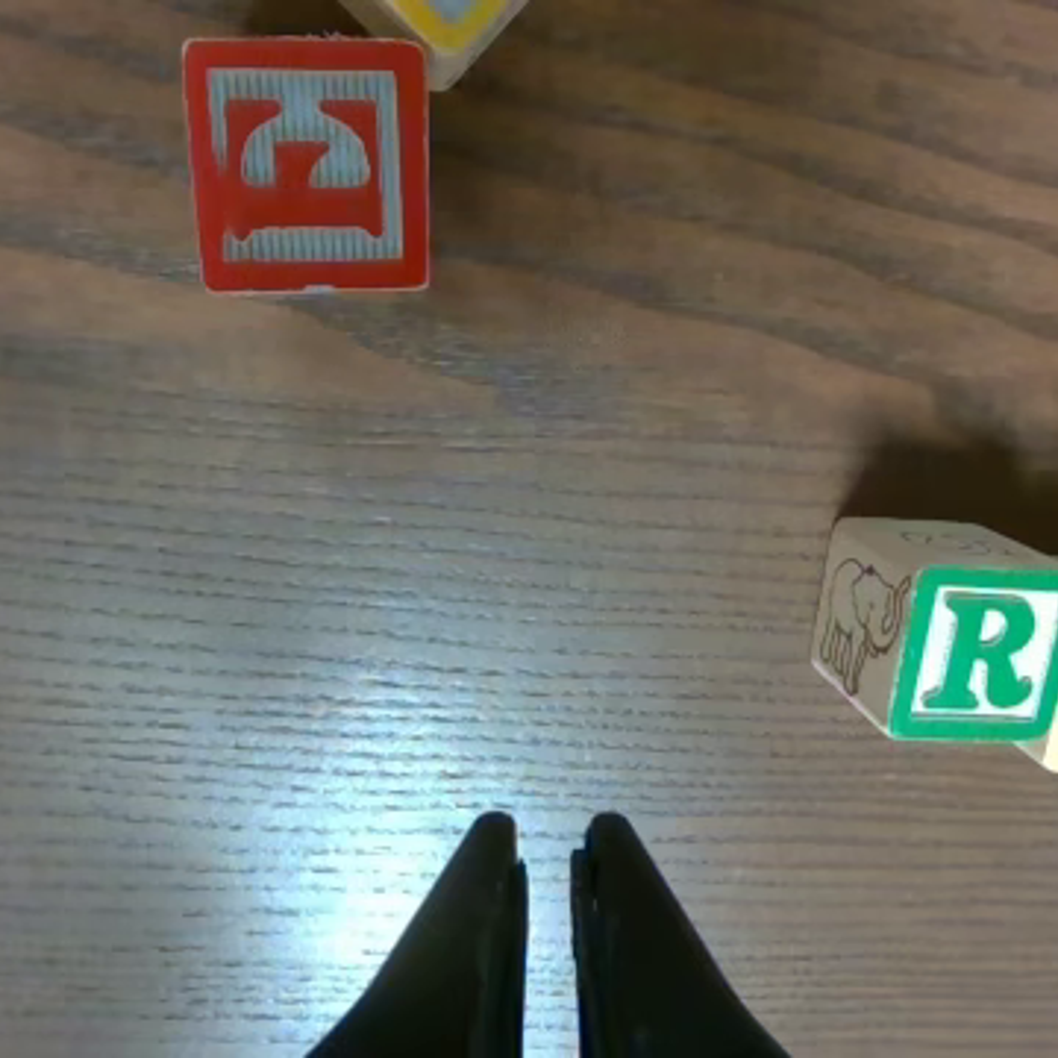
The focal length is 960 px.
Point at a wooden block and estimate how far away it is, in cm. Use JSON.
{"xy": [950, 606], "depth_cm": 14.9}
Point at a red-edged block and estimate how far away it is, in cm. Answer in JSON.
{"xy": [310, 107], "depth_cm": 11.6}
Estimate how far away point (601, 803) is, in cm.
18.3
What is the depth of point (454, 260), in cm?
15.2
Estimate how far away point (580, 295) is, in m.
0.16
